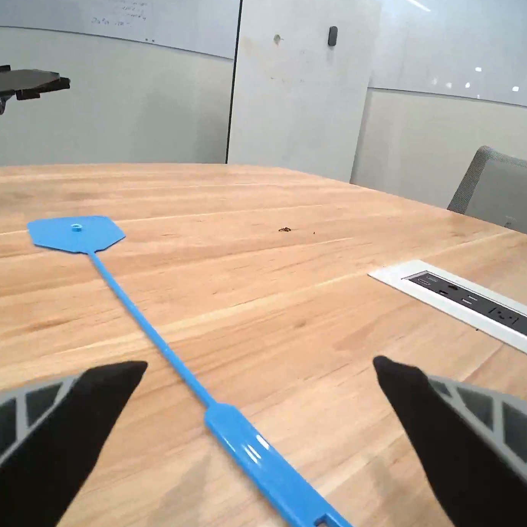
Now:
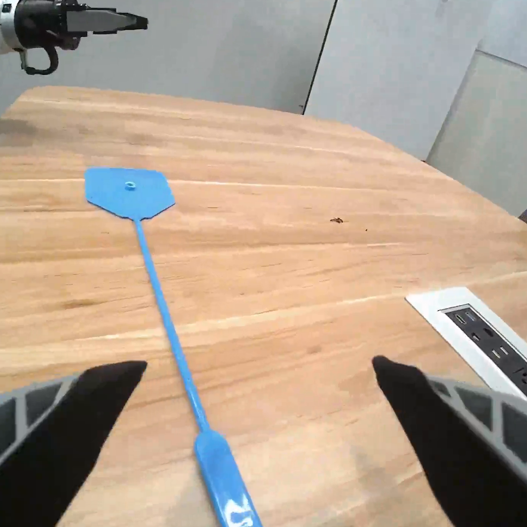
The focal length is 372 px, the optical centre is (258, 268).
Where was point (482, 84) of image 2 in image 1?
[380, 116]
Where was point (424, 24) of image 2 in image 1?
[318, 73]
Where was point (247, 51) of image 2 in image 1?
[161, 125]
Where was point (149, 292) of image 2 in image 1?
[120, 305]
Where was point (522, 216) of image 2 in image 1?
[449, 208]
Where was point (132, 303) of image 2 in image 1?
[105, 316]
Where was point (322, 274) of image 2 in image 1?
[287, 268]
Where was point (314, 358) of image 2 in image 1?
[303, 331]
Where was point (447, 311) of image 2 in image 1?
[410, 278]
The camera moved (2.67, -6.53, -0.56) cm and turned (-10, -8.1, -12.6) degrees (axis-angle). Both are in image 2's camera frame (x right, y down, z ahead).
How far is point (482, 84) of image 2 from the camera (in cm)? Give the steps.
Same point in image 1: (380, 116)
Lens distortion: too large to triangulate
Depth by eye ≈ 254.0 cm
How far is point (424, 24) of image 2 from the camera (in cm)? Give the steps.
Same point in image 1: (318, 73)
Lens distortion: too large to triangulate
Depth by eye ≈ 213.2 cm
